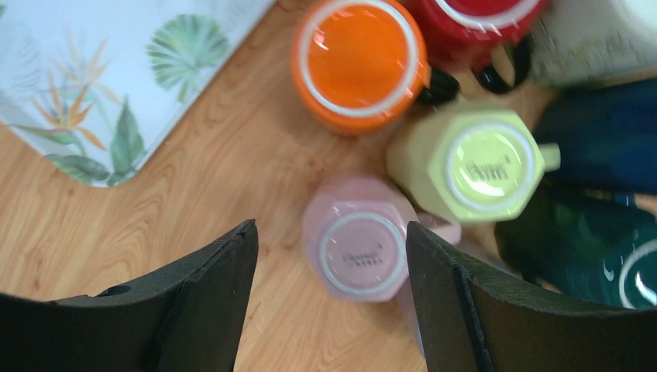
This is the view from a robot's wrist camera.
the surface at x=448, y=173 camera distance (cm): 17.8
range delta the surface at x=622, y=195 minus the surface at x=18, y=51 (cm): -5.7
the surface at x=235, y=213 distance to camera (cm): 29.9
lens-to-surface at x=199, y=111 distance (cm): 28.9
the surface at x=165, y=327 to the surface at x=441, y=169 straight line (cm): 15.1
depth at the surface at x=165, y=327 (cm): 6.6
